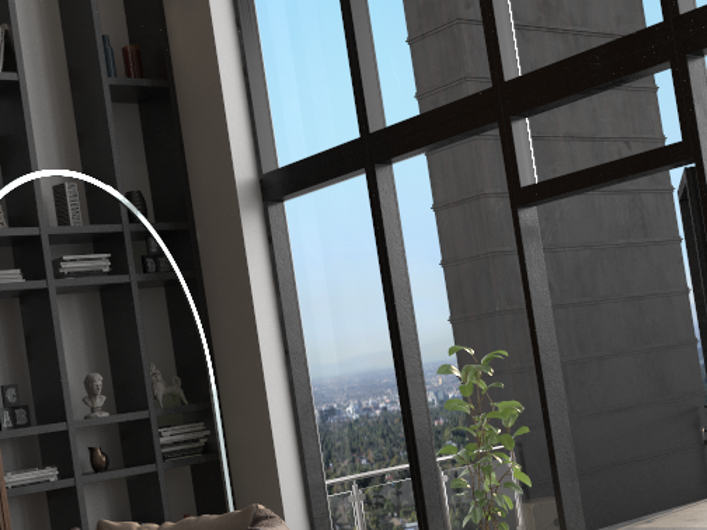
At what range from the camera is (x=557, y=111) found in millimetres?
5442

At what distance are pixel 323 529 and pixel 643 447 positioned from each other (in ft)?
12.7

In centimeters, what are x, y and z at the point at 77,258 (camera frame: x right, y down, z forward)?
(-147, -4, 648)

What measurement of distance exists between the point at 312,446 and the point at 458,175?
5.74ft

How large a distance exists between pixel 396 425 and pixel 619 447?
12.3 feet

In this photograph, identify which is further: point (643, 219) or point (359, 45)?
point (643, 219)

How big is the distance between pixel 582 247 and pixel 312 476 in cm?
373

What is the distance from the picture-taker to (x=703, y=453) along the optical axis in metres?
10.2

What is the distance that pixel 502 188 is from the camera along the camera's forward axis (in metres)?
5.67

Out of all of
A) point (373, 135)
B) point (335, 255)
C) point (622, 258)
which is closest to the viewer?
point (373, 135)

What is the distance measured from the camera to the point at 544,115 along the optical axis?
216 inches

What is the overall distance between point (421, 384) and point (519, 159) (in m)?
1.25

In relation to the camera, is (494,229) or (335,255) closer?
(494,229)

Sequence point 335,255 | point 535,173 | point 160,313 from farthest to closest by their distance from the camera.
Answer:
1. point 160,313
2. point 335,255
3. point 535,173

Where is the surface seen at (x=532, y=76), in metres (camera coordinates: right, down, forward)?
(0.74, -0.79, 5.40)

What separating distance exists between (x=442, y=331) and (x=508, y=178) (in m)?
0.87

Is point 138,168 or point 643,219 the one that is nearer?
point 138,168

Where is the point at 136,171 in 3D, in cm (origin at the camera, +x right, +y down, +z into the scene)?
(-127, -55, 715)

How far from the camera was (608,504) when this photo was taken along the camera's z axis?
926cm

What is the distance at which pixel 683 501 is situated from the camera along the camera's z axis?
989 centimetres

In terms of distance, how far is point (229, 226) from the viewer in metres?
6.72

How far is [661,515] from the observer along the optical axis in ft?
31.0

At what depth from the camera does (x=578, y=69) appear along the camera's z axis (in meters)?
5.23
